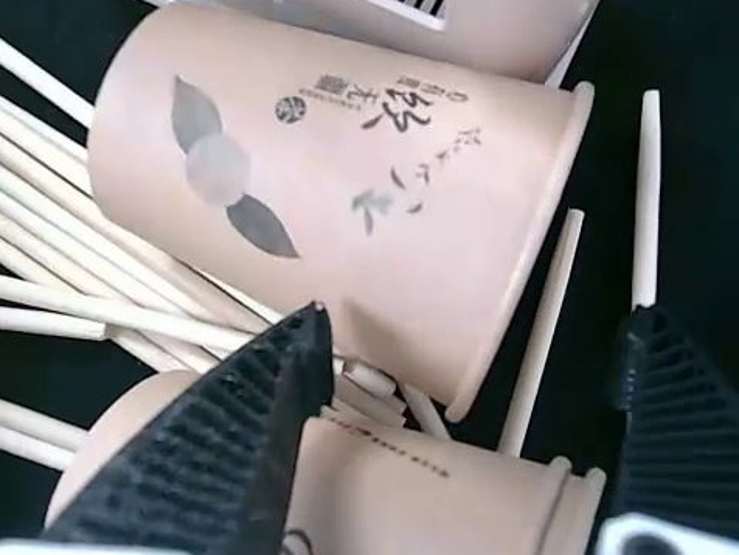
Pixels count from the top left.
The nearer to the camera, of the point at (157,305) and the point at (126,159), is the point at (126,159).
The nearer to the camera, of the point at (278,339) and the point at (718,173), is the point at (278,339).
The nearer to the camera, of the leaf-print paper cup at (351,204) and the point at (601,462), is the leaf-print paper cup at (351,204).
